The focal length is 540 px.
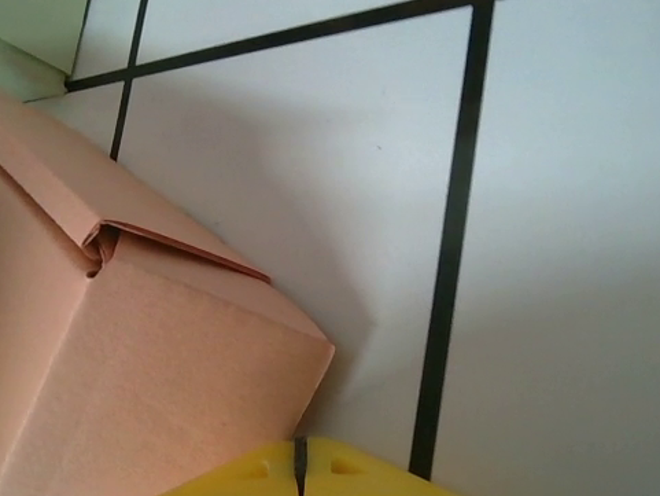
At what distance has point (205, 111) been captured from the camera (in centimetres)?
13.1

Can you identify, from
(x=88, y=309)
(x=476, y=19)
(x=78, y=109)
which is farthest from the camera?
(x=78, y=109)

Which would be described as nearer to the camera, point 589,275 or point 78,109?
point 589,275

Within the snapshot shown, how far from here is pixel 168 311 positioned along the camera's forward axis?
7.7 cm

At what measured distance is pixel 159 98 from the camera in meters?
0.142

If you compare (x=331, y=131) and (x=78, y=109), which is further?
(x=78, y=109)

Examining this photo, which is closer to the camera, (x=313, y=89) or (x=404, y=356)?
(x=404, y=356)

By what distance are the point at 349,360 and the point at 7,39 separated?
13.5 centimetres

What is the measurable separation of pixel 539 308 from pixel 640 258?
0.048ft

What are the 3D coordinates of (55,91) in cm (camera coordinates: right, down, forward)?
(-8.7, -5.0, 16.8)

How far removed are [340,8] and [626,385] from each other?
0.087 m

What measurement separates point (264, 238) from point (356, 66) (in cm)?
3.9

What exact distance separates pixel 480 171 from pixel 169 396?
61 mm

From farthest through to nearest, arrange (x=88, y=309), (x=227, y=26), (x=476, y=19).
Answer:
(x=227, y=26) → (x=476, y=19) → (x=88, y=309)

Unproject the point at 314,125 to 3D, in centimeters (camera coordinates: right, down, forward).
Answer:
(-0.3, -2.5, 11.2)

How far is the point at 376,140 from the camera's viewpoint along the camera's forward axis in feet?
0.338

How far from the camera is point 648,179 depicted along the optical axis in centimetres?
7.8

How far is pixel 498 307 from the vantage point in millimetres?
85

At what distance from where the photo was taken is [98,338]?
2.94 inches

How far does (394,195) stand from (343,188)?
0.011m

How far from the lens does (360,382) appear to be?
95 mm

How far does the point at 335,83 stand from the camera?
0.111m

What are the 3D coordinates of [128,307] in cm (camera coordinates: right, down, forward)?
(-2.9, 0.8, 7.5)
